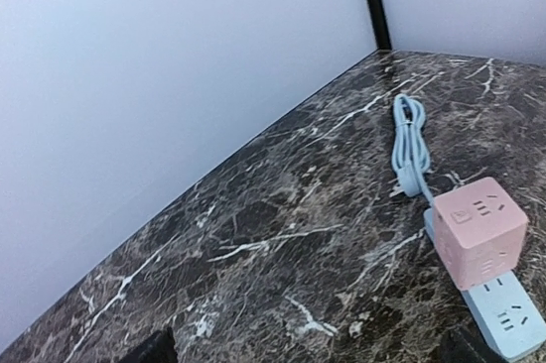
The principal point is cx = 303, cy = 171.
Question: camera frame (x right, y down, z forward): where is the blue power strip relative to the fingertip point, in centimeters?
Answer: (15.6, 6.5, 11.2)

